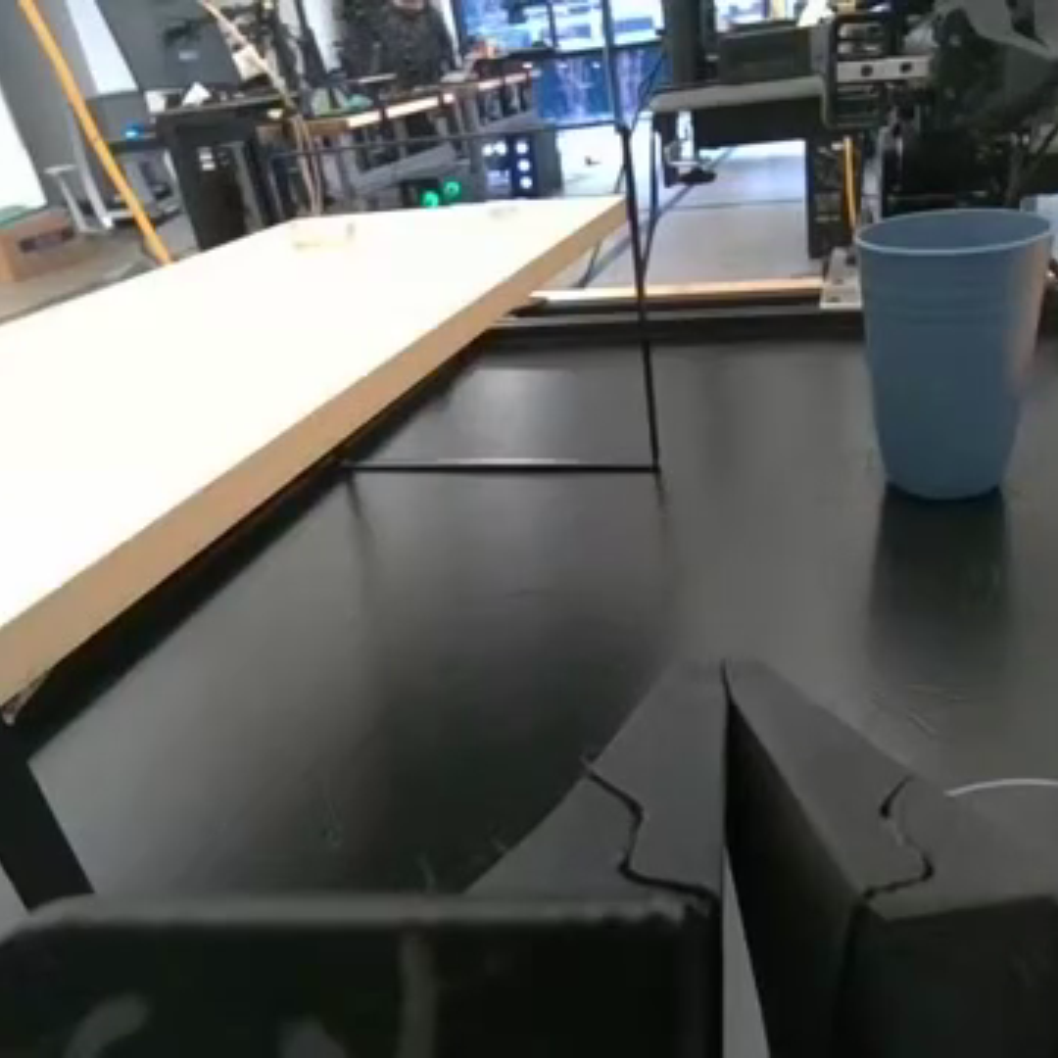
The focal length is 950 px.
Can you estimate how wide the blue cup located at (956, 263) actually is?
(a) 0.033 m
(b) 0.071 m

b

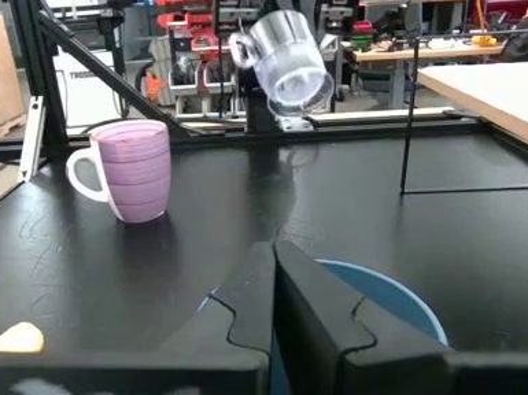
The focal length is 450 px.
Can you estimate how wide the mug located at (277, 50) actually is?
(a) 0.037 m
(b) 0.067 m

b

